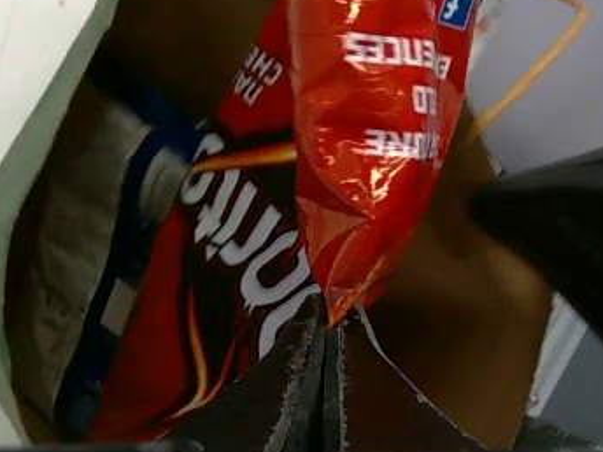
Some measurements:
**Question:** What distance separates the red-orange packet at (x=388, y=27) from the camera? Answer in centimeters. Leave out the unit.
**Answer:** 11.7

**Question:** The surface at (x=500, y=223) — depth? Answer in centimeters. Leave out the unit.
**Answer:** 20.9

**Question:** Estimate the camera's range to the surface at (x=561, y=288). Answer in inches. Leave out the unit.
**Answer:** 7.8

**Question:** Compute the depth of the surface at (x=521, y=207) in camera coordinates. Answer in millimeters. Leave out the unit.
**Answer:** 197

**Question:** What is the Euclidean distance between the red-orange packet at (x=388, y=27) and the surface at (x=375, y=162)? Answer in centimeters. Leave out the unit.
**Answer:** 2.4

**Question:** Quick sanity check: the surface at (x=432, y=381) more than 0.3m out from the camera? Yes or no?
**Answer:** No

